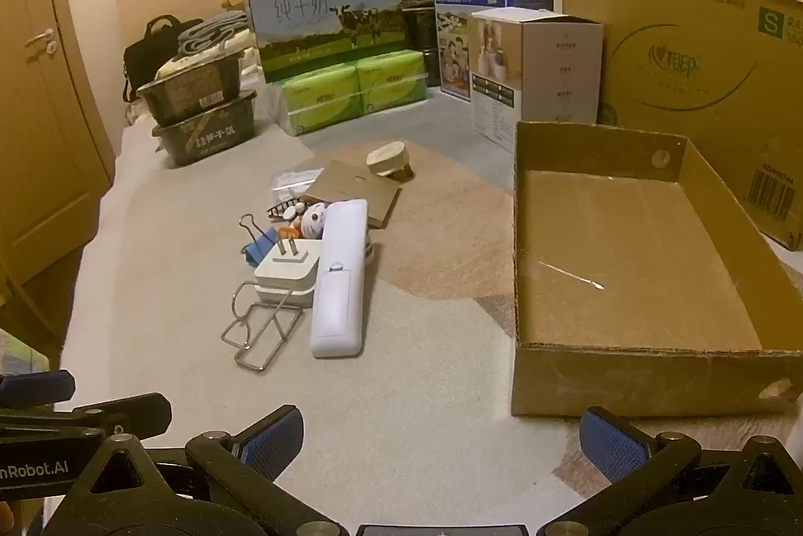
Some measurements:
### Horizontally in the photo, is the path from the brown card box located at column 340, row 182 to the big cardboard box located at column 655, row 300 to the right or to the left?
right

### In the photo, does the white remote located at column 337, row 318 lie right or left of the big cardboard box located at column 655, row 300?
left

### Would the white remote located at column 337, row 318 be narrow enough for fingers opened to 21 millimetres? True or false?
false

### To be placed on the brown card box located at column 340, row 182, does the big cardboard box located at column 655, row 300 have to go down or up in the frame?
up

